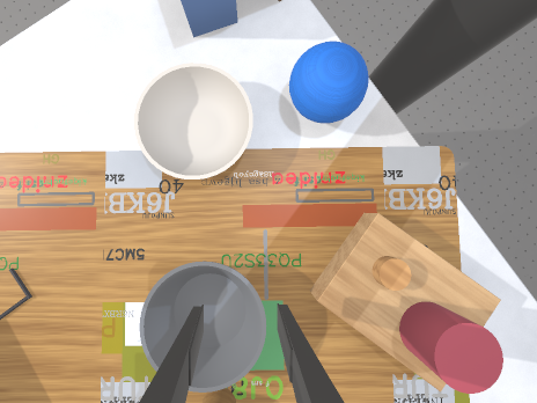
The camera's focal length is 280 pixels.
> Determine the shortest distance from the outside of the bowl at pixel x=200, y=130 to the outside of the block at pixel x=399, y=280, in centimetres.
10.5 centimeters.
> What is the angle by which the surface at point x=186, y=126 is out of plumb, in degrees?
90 degrees.
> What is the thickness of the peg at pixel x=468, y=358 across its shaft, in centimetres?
3.9 centimeters.
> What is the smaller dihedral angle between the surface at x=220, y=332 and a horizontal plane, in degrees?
0 degrees.
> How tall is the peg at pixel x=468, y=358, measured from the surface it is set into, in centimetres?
3.9 centimeters.
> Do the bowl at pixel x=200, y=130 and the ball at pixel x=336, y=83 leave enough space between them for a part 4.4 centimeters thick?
No.
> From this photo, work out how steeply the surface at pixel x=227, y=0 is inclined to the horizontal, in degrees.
90 degrees.
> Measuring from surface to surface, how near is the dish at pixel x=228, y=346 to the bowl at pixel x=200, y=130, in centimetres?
5.9 centimeters.
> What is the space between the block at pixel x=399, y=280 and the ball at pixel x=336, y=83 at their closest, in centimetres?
7.4 centimeters.
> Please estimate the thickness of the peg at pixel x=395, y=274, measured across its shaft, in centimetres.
2.1 centimeters.
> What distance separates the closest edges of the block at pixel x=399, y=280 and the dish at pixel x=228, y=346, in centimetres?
3.8 centimeters.
